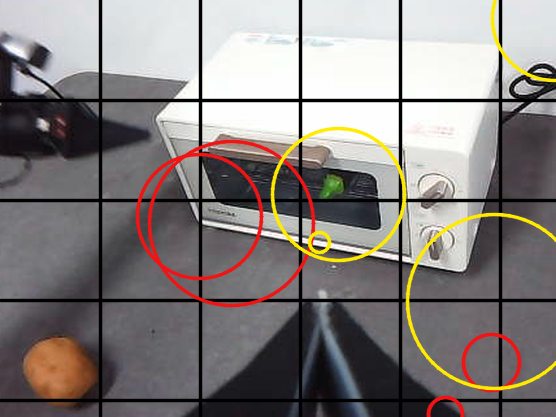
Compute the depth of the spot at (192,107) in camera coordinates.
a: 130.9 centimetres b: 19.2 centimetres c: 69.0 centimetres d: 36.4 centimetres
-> c
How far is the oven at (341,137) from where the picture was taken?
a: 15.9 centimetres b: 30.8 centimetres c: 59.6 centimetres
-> c
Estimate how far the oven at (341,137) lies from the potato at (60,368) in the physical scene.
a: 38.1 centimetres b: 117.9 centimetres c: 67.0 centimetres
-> a
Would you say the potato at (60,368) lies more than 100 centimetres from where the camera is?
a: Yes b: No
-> b
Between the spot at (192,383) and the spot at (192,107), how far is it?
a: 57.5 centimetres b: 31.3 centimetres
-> b
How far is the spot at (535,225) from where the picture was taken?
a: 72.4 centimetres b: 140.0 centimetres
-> a
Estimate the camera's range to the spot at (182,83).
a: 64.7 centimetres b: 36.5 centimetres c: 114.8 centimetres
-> c
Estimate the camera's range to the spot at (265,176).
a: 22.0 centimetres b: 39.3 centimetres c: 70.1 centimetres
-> c
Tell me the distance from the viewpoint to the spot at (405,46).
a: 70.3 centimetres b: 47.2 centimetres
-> a
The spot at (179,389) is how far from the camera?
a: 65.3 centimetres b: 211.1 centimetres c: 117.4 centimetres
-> a
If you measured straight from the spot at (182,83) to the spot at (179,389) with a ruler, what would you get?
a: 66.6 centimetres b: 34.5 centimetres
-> a
